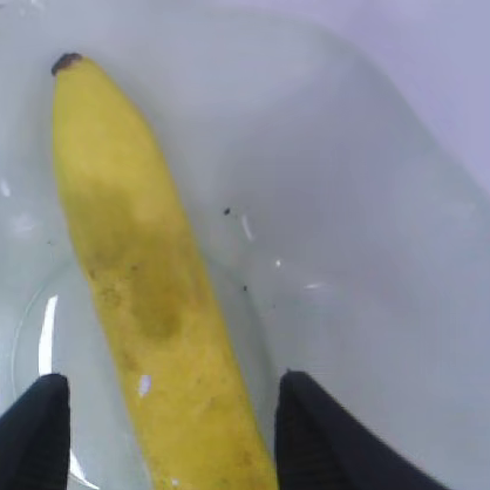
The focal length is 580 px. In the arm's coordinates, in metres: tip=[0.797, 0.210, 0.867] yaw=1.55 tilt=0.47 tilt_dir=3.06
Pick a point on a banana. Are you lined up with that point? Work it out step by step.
Banana: pixel (208, 460)
Going straight down, the gripper lands at: (168, 389)
Gap right in the image ≈ 0.011 m
Gap up in the image ≈ -0.020 m
Image right, in the arm's axes = (cos(yaw), sin(yaw)) = (cos(1.55), sin(1.55)) = (0.021, 1.000)
Image up, in the arm's axes = (-sin(yaw), cos(yaw)) = (-1.000, 0.021)
Move = gap right × image right + gap up × image up = 0.011 × (0.021, 1.000) + (-0.020) × (-1.000, 0.021) = (0.020, 0.011) m
New position = tip + move = (0.797, 0.210) + (0.020, 0.011) = (0.817, 0.221) m
Length of the move = √(0.020² + 0.011²) = 0.023 m
Lined up (within 0.02 m)? 0.023 ≥ 0.02, so no
